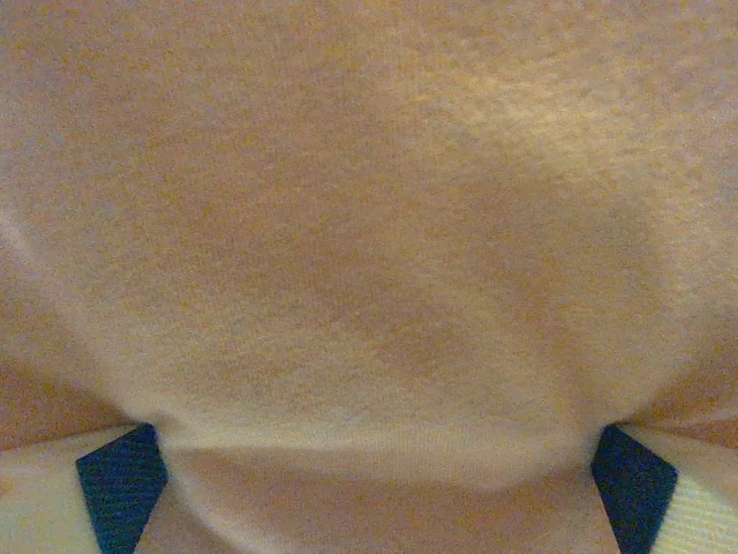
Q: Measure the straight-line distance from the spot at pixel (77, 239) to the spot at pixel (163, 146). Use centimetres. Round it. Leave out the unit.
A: 2
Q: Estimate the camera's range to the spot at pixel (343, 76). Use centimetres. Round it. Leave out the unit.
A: 7
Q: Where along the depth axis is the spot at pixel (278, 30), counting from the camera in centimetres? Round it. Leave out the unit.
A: 6
